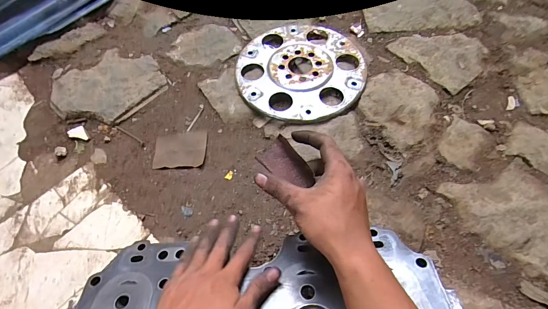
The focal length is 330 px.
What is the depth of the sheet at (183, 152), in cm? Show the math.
Edges: (154, 151), (206, 148)
Actual span ≈ 9.7 cm
Span in pixels = √((206 − 154)² + (151 − 148)²) = 52 px
Distance = focal length × actual span ÷ span in pixels = 330 × 9.7 ÷ 52 = 61.6 cm
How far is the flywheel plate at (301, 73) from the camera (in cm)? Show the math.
Edges: (235, 73), (367, 73)
Actual span ≈ 27.5 cm
Span in pixels = 367 − 235 = 132 px
Distance = focal length × actual span ÷ span in pixels = 330 × 27.5 ÷ 132 = 68.8 cm
